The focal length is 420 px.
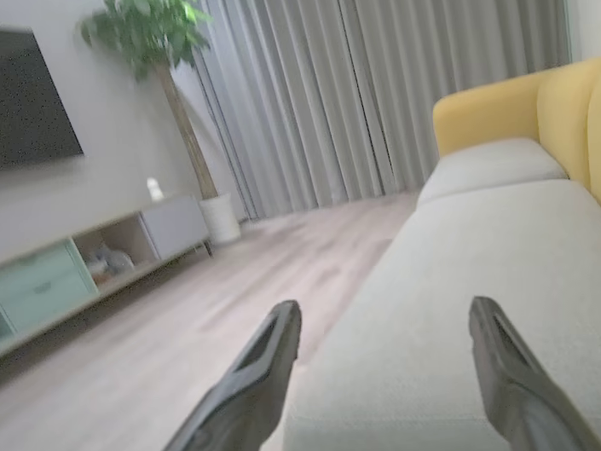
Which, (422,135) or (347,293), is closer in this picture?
(347,293)

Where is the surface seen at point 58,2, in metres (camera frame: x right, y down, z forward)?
(-1.449, -1.341, 2.977)

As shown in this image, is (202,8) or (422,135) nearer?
(422,135)

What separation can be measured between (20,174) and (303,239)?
61.33 inches

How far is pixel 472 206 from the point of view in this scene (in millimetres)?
1149

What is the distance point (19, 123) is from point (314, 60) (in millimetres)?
2050

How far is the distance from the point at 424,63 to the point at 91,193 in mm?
2455

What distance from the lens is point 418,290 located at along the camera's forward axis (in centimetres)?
72.3

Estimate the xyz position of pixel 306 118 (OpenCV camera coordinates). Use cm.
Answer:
(6.6, -89.1, 373.1)

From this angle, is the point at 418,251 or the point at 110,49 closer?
the point at 418,251

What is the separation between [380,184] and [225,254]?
1.419 metres

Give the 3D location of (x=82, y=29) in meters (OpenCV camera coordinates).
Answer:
(-1.354, -1.226, 3.068)

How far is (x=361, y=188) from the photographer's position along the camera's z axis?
368.5cm

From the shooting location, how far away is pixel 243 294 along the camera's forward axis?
2.162m

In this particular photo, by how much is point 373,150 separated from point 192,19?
1.577 m

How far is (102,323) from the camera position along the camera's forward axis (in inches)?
94.05

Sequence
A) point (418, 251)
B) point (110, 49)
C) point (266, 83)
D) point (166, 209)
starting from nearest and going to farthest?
point (418, 251)
point (166, 209)
point (110, 49)
point (266, 83)

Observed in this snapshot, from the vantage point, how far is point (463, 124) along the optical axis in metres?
2.484

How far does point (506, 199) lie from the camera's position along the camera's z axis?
1127mm

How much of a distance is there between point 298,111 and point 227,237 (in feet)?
4.027

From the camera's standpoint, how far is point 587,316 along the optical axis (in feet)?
1.611

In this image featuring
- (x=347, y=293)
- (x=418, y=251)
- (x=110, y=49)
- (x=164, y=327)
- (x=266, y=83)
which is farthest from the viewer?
(x=266, y=83)

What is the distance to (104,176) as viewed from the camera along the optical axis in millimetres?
2974
